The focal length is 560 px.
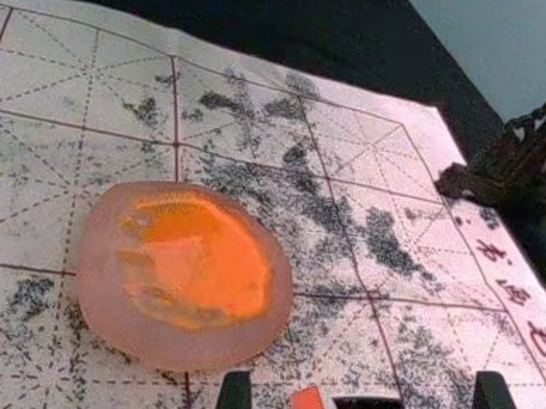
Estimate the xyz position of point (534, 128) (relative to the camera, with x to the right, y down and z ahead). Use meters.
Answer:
(0.183, -0.053, 0.371)

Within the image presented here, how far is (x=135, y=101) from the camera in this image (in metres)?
0.344

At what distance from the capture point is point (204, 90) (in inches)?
15.08

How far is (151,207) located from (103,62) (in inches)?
5.49

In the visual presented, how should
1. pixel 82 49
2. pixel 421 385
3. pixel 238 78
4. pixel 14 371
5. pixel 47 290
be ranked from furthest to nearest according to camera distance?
pixel 238 78
pixel 82 49
pixel 421 385
pixel 47 290
pixel 14 371

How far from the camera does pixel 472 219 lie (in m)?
0.395

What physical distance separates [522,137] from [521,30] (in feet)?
0.765

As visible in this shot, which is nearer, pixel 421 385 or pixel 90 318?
pixel 90 318

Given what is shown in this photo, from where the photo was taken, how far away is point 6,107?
0.979ft

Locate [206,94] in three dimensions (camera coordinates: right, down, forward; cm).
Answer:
(-4.4, -7.4, 38.1)

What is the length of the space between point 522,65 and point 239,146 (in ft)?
1.215

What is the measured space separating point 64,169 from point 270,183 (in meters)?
0.114

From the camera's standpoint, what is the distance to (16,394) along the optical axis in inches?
7.76

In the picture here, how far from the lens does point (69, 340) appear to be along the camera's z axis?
0.716 feet

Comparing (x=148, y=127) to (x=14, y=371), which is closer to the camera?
(x=14, y=371)

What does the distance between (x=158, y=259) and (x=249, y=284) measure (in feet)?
0.135

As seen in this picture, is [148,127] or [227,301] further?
[148,127]

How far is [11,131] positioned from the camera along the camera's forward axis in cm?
28.8

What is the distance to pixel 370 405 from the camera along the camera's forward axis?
0.626ft

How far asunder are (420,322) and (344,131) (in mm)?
175

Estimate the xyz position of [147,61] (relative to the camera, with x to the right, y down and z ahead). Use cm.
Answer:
(-8.3, -9.6, 38.2)

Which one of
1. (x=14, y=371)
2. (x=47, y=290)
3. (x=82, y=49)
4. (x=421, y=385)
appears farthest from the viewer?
(x=82, y=49)

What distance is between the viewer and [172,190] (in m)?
0.278
